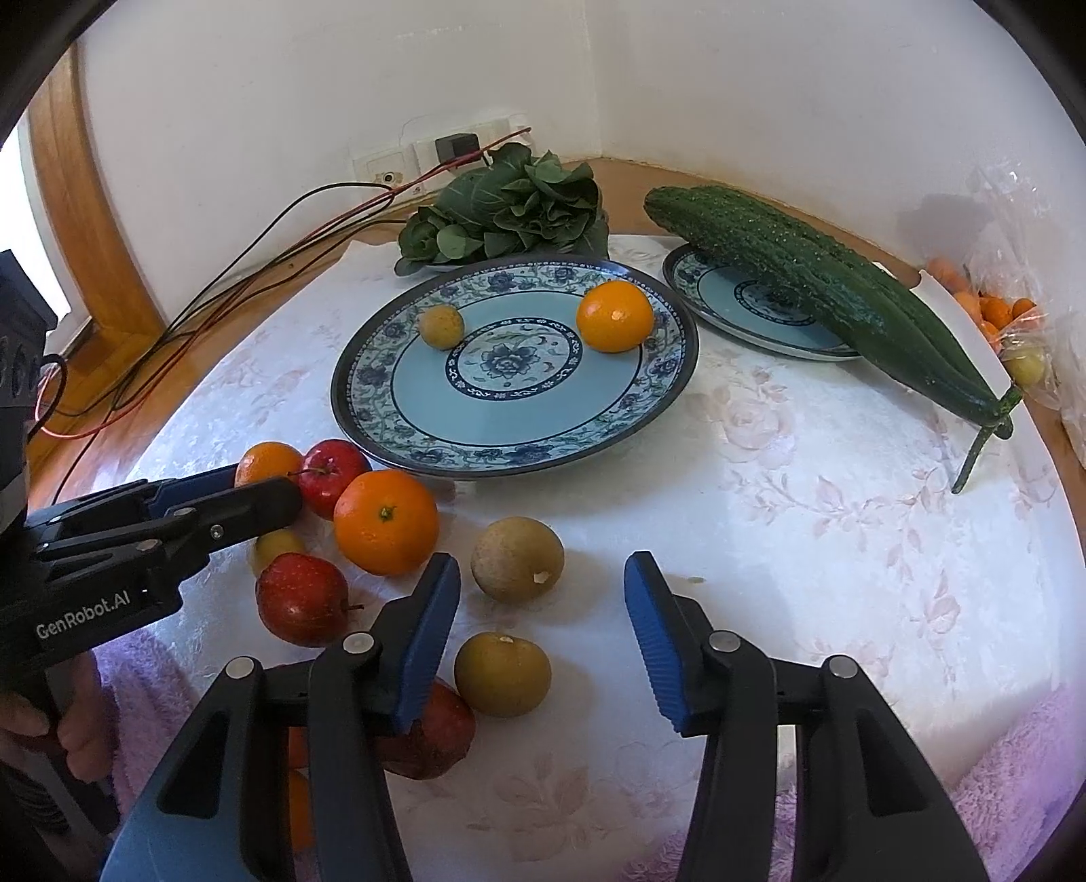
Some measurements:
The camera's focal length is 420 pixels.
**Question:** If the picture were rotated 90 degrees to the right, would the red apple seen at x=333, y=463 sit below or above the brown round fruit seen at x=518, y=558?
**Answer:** above

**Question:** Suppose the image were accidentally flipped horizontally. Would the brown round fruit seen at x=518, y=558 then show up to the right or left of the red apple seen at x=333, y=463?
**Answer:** left

